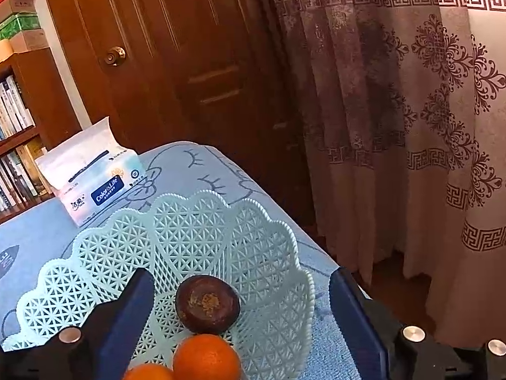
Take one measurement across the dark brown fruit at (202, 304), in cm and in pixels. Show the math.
True size ~ 4.1 cm
Edge pixels: (175, 304), (239, 304)
Size in the image = 239 - 175 = 64 px
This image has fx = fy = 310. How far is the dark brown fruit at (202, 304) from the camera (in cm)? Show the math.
Depth = focal length * true size / size in the image = 310 * 4.1 / 64 = 19.9 cm
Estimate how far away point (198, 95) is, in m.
1.084
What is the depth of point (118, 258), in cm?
25.0
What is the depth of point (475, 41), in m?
0.287
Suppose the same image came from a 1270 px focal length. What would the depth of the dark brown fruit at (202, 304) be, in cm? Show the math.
Depth = focal length * true size / size in the image = 1270 * 4.1 / 64 = 81.4 cm
